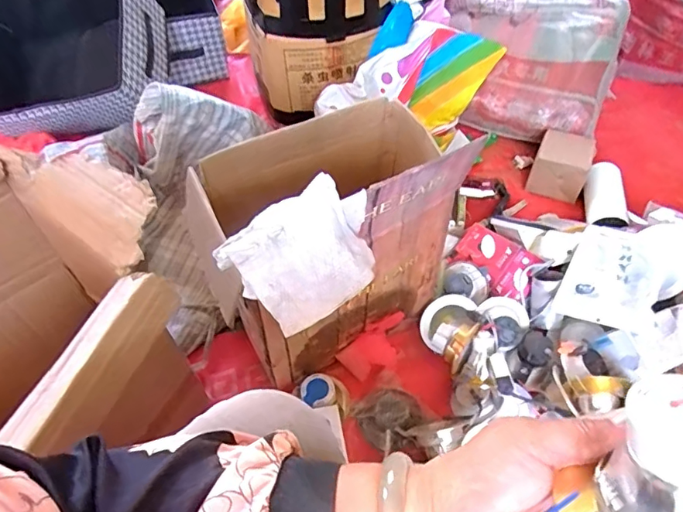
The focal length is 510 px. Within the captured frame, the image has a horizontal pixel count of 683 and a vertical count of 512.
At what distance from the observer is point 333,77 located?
1.208 meters

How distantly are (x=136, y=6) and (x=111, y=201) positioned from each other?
2.488 feet

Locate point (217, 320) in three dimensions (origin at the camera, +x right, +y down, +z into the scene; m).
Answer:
(-0.232, 0.121, 0.956)

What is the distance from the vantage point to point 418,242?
0.711m

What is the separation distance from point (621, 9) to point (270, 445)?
1281 millimetres

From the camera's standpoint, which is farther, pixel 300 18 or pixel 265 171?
pixel 300 18

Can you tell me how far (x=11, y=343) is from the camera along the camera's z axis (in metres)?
0.759

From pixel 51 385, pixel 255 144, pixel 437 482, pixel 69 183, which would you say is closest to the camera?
pixel 437 482

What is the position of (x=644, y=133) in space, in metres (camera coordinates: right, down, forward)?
(0.777, -0.315, 1.313)

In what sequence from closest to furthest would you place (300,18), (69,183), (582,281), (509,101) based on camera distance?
(69,183) → (582,281) → (300,18) → (509,101)

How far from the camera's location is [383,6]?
1.137m

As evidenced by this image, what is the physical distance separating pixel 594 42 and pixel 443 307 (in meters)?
0.755

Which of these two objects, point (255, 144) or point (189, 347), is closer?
point (255, 144)

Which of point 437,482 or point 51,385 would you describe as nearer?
point 437,482

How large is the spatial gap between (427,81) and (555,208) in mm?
421

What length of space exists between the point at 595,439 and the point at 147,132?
98.4cm

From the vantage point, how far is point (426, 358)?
913 millimetres

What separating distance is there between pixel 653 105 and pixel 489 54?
55.1cm

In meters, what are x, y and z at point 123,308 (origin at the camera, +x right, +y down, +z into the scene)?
(-0.215, 0.052, 0.504)

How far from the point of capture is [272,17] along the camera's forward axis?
42.71 inches

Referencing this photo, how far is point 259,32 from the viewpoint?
3.768 ft

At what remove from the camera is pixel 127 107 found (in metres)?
1.166

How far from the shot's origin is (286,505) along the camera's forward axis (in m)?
0.265
